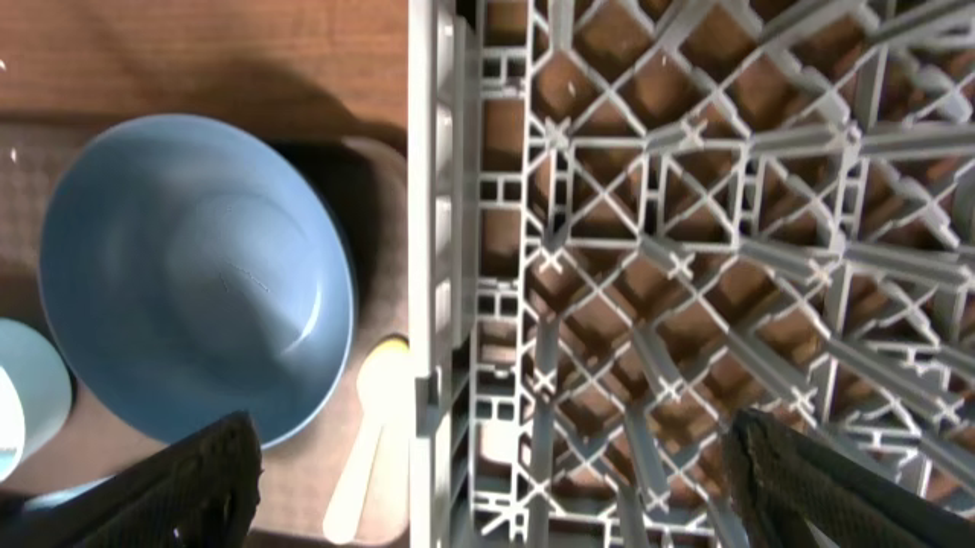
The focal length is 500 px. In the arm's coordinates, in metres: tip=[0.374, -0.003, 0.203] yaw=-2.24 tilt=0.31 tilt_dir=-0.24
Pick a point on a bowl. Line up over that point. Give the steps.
Bowl: at (198, 286)
Spot straight below the gripper: (530, 282)
Error right in the picture ≈ -0.224 m
Error up in the picture ≈ -0.010 m
Picture right, in the arm's axes = (cos(yaw), sin(yaw)) = (cos(-2.24), sin(-2.24)) = (-0.620, -0.784)
Picture up, in the arm's axes = (-sin(yaw), cos(yaw)) = (0.784, -0.620)
Move = error right × picture right + error up × picture up = -0.224 × (-0.620, -0.784) + (-0.010) × (0.784, -0.620) = (0.131, 0.182) m
Goal = tip + move = (0.374, -0.003) + (0.131, 0.182) = (0.505, 0.179) m
Distance to move = √(0.131² + 0.182²) = 0.224 m
Lined up already (within 0.02 m)? 0.224 ≥ 0.02, so no
